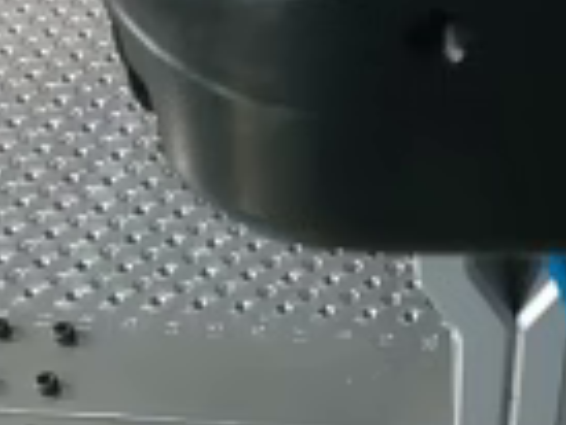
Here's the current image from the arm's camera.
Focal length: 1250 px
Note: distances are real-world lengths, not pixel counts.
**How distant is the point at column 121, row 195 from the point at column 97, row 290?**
0.066 metres

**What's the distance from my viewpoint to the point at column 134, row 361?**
0.573 metres

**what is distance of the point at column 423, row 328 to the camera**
0.578 metres

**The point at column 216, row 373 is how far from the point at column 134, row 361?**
0.038 metres

